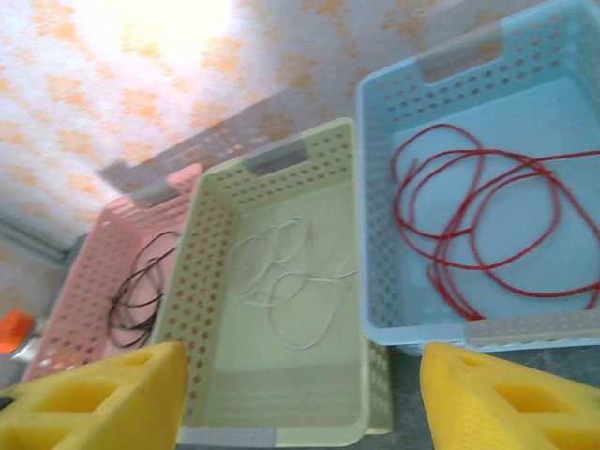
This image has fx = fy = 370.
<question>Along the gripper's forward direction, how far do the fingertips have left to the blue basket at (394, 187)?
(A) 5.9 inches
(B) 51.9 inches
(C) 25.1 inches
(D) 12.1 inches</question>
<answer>(D) 12.1 inches</answer>
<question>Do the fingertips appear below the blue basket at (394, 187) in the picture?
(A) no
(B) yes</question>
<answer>(B) yes</answer>
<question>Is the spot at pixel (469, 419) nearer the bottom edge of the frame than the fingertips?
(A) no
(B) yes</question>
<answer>(B) yes</answer>
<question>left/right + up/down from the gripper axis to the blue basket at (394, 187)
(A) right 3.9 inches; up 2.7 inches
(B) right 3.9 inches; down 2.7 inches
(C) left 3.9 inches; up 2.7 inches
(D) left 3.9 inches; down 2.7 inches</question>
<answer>(B) right 3.9 inches; down 2.7 inches</answer>
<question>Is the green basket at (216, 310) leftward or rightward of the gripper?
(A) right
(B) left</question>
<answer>(B) left</answer>
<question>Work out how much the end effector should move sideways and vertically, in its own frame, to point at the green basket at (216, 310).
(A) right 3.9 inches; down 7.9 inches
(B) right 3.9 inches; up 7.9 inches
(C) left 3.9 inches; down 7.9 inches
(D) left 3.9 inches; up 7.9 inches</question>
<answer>(C) left 3.9 inches; down 7.9 inches</answer>
